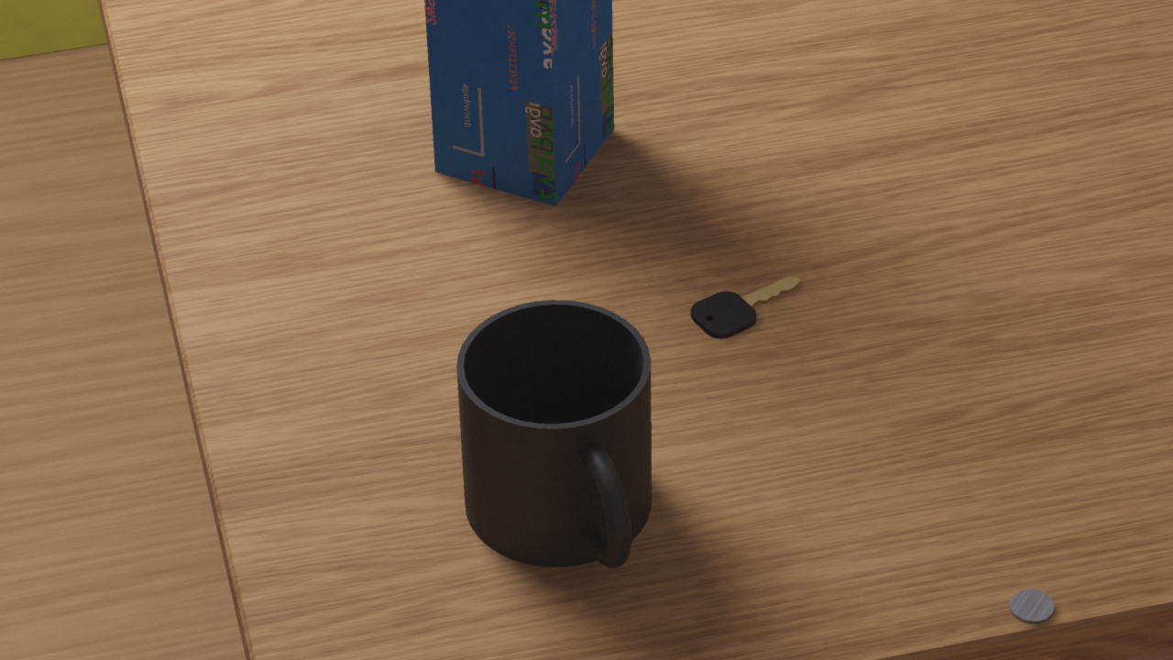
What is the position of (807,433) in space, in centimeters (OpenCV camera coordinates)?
(9.8, 4.6, 143.4)

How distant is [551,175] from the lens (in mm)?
1546

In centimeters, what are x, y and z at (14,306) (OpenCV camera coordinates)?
(-49.3, -2.0, 278.3)

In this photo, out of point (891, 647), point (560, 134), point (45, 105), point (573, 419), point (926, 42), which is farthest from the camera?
point (45, 105)

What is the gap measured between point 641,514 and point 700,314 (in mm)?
141

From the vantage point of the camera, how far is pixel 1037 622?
134.3 cm

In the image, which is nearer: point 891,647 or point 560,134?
point 891,647

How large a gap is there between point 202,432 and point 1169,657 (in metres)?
1.20

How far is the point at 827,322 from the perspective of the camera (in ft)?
4.89

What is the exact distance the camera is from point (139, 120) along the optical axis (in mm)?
1616

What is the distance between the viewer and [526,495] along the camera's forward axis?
1349 mm

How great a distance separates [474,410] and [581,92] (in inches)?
10.23

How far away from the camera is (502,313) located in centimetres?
137.7

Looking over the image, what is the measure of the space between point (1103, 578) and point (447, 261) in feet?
1.17

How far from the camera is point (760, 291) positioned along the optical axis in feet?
4.93

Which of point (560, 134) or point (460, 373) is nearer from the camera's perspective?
point (460, 373)

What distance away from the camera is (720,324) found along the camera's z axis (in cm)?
148.6

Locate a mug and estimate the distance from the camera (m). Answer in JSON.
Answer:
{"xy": [557, 467], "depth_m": 1.336}

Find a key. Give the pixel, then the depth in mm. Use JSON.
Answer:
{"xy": [736, 309], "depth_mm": 1494}
